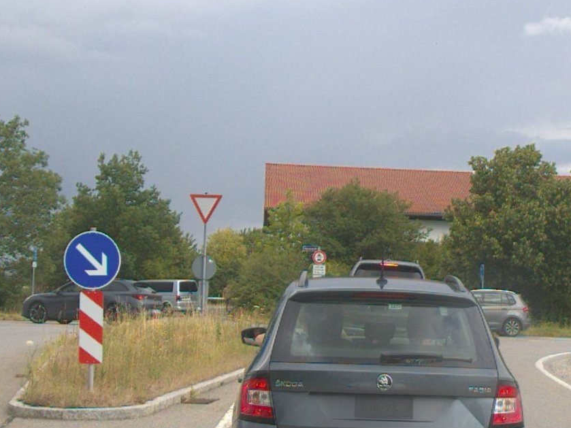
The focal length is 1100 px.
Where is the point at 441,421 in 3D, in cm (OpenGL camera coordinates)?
(79, -100, -550)

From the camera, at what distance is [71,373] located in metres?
13.7

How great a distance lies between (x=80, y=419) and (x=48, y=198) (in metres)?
40.3

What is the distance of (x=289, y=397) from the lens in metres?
5.45

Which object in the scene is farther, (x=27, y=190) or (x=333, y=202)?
(x=333, y=202)

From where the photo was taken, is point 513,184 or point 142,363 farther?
point 513,184

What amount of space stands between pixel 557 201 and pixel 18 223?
2431 centimetres

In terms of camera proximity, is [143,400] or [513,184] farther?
[513,184]

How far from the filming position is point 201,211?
27622 mm

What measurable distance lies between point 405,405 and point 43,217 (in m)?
46.7

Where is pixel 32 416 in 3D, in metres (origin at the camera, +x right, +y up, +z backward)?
(-2.49, -1.91, -11.00)

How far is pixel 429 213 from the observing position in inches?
2604

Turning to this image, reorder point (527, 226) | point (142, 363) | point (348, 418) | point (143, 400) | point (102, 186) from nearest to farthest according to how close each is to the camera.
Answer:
point (348, 418) < point (143, 400) < point (142, 363) < point (527, 226) < point (102, 186)

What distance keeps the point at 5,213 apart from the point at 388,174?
120 feet

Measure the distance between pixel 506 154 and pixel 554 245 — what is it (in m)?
4.80

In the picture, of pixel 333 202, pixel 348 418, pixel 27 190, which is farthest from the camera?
pixel 333 202

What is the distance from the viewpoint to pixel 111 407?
11245 millimetres

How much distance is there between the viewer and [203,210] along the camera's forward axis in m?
27.5

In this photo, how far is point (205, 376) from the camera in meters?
13.8

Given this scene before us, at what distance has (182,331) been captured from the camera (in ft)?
69.9

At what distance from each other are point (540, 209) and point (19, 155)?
2328cm

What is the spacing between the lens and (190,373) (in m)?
13.8

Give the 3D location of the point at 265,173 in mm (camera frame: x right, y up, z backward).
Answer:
(-1403, 2714, -76739)
